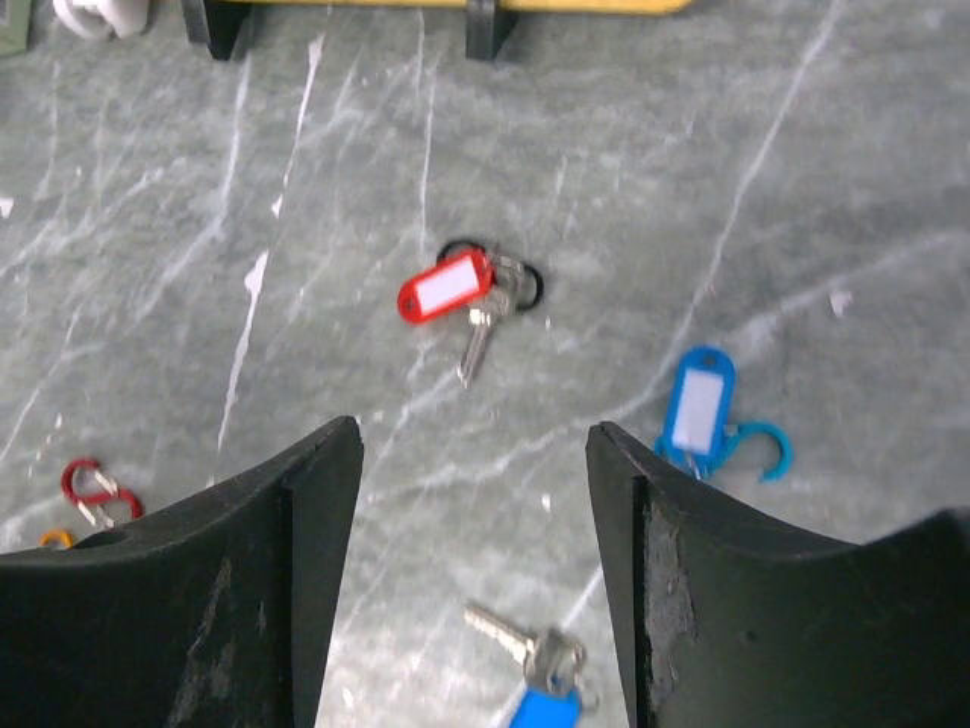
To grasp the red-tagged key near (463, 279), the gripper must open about 2.0 centimeters.
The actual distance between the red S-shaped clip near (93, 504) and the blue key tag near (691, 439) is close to 29.3 centimeters.
